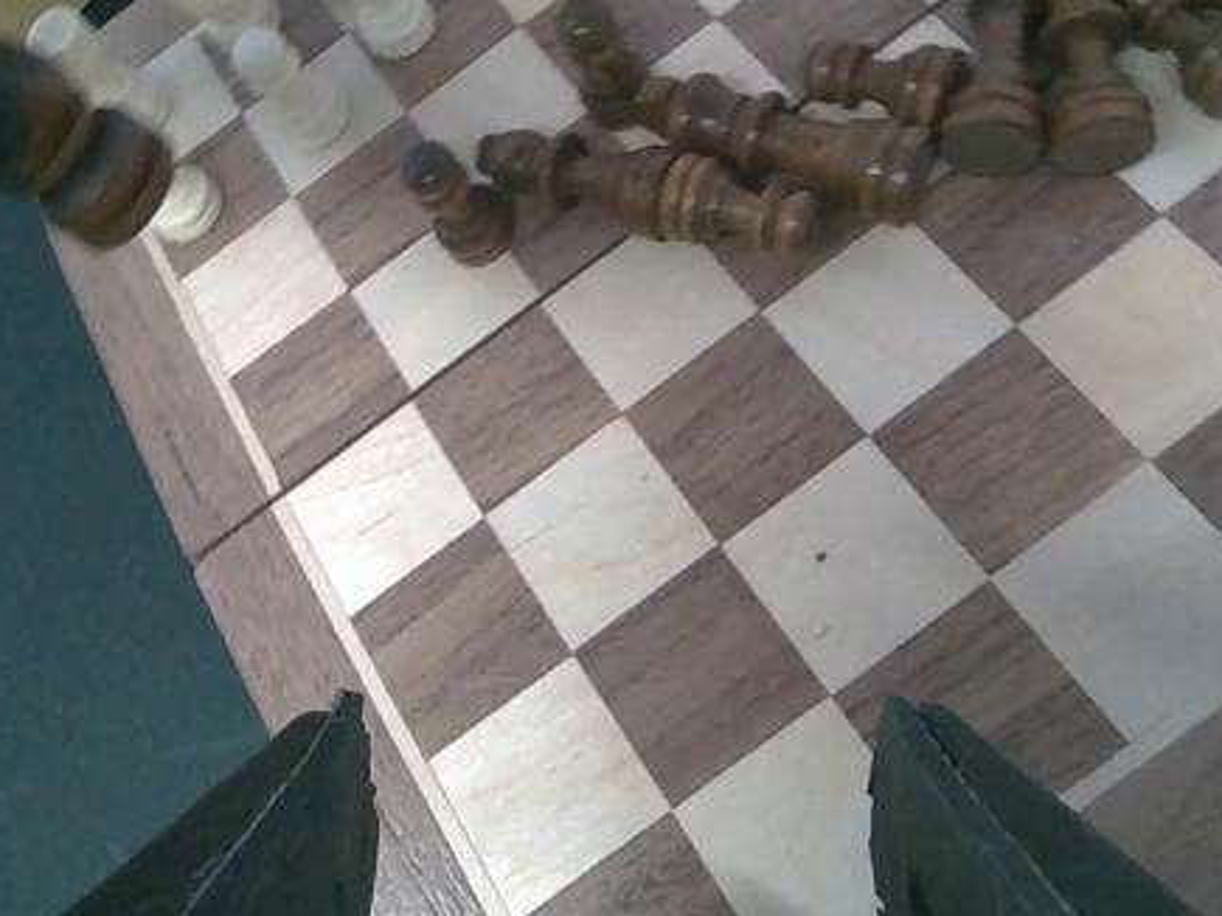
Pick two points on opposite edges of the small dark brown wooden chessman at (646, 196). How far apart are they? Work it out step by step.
Actual span: about 1.5 cm
Opposite edges: (641, 235), (653, 149)
Span in the image = sqrt((653 - 641)^2 + (235 - 149)^2) = 87 px
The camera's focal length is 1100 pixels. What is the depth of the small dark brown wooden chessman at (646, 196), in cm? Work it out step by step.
Depth = focal length * actual span / span in the image = 1100 * 1.5 / 87 = 19.0 cm
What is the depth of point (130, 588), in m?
0.241
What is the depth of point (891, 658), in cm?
17.0
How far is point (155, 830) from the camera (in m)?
0.220
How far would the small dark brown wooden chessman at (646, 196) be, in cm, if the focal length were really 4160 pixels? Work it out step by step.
Depth = focal length * actual span / span in the image = 4160 * 1.5 / 87 = 71.7 cm
